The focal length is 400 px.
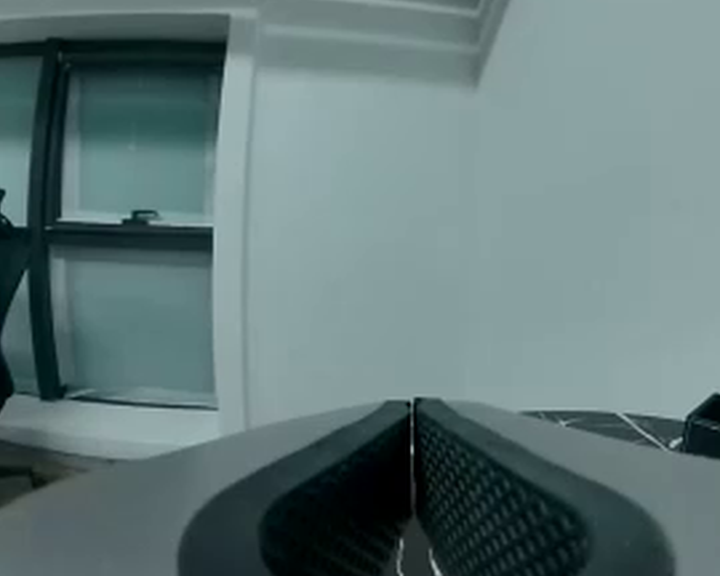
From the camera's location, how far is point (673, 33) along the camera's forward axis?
1.768 ft

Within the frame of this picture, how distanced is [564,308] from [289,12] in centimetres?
143.1

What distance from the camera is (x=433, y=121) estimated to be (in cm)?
147.8

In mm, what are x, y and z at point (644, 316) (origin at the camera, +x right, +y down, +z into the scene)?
(582, 81, 726)

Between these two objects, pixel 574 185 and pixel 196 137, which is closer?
pixel 574 185

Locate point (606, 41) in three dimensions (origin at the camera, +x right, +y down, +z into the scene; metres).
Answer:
(0.581, -0.567, 0.721)

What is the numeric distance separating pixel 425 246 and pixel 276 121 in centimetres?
76.2

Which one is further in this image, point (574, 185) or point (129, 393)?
point (129, 393)

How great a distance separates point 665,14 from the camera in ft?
1.79

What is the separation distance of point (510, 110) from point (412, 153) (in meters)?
0.43

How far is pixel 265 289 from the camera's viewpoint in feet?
5.12

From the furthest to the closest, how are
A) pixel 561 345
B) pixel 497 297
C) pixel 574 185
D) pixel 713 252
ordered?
1. pixel 497 297
2. pixel 561 345
3. pixel 574 185
4. pixel 713 252

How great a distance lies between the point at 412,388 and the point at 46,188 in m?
1.84

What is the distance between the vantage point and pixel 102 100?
157.0cm

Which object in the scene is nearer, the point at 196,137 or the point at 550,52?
the point at 550,52

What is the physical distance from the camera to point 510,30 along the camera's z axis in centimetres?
114.6

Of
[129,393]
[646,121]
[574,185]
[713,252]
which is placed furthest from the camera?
[129,393]

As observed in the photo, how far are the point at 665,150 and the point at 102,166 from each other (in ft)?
6.81

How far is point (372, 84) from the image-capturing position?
1420 millimetres

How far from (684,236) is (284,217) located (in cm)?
127.8

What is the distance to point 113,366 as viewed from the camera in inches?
73.73

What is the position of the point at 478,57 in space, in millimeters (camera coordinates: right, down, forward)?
(471, -924, 1395)

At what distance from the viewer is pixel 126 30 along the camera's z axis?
1.38 m
